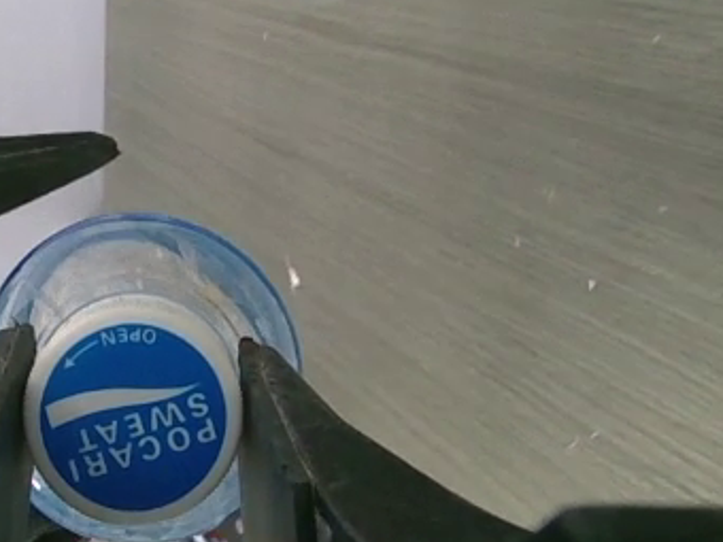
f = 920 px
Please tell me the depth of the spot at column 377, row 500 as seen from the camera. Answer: About 0.083 metres.
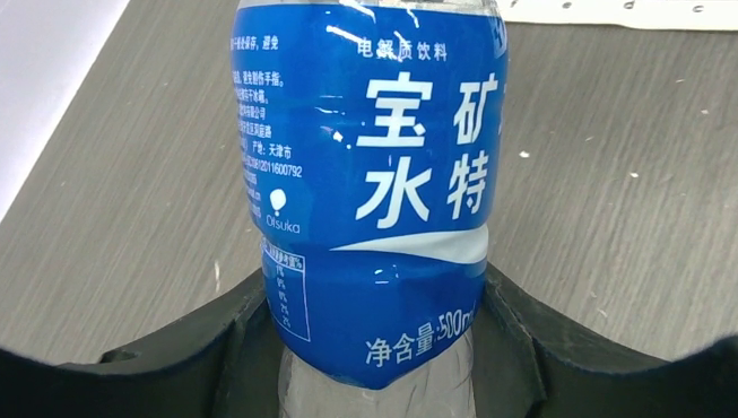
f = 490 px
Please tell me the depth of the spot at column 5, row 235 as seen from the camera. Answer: About 0.529 metres.
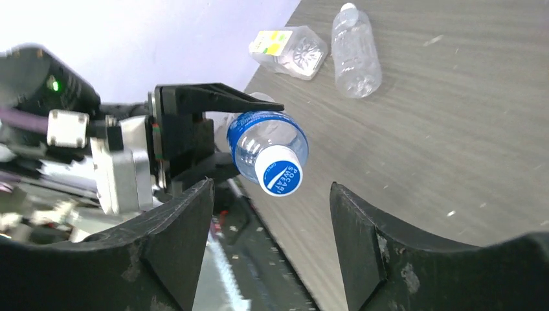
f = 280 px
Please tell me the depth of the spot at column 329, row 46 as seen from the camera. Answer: About 0.548 metres.
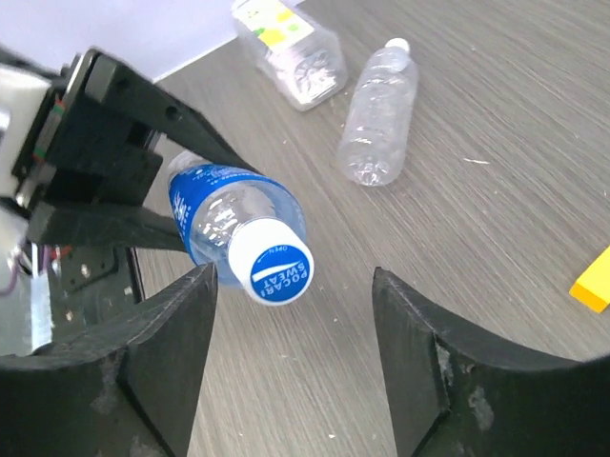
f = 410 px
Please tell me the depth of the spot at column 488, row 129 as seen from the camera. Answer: About 0.432 metres.
